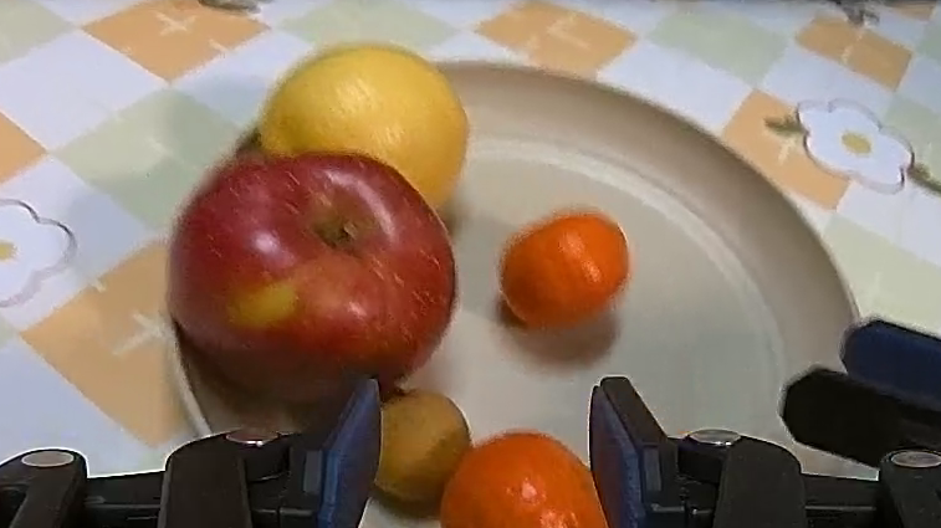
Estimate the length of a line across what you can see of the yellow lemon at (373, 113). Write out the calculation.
True size ≈ 5.6 cm
Opposite edges: (279, 82), (468, 144)
Size in pixels = √((468 − 279)² + (144 − 82)²) = 199 px
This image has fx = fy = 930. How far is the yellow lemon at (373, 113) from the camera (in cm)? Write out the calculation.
Depth = focal length × true size ÷ size in pixels = 930 × 5.6 ÷ 199 = 26.2 cm
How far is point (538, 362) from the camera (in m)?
0.256
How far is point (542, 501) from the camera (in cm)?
19.0
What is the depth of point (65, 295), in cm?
24.7
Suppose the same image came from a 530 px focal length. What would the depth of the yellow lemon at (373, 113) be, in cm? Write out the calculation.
Depth = focal length × true size ÷ size in pixels = 530 × 5.6 ÷ 199 = 14.9 cm
